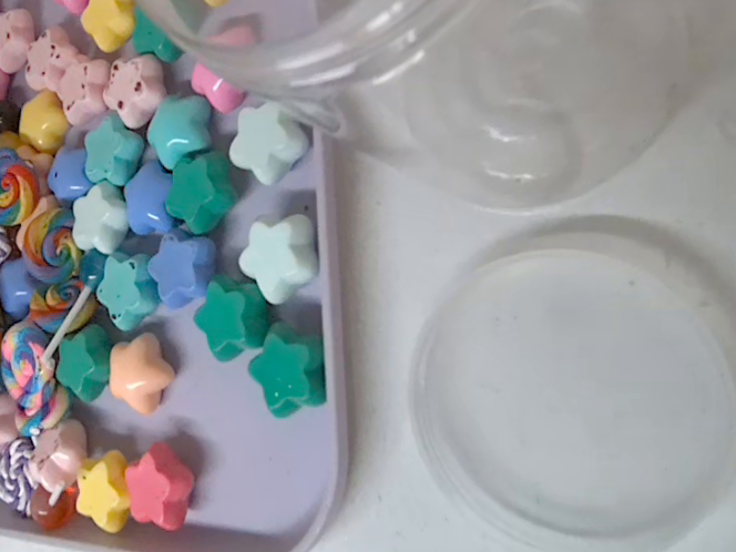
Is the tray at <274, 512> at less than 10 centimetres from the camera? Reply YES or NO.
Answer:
NO
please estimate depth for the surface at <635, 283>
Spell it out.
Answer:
nineteen centimetres
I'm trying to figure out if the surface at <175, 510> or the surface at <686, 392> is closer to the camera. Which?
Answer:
the surface at <686, 392>
